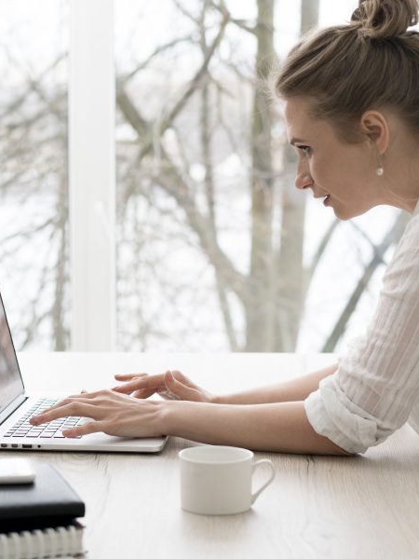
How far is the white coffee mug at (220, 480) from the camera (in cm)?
114.3
